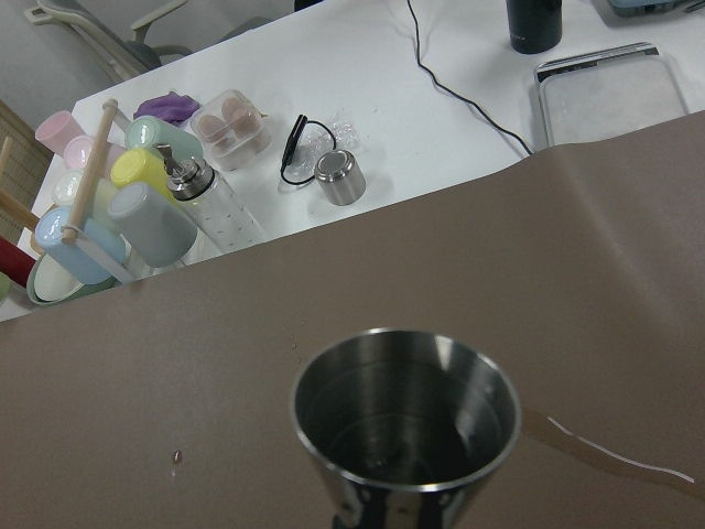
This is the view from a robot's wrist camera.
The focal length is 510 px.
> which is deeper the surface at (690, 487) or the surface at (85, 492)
surface at (85, 492)
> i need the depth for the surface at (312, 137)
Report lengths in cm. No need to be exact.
78
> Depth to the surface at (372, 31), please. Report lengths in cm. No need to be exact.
90
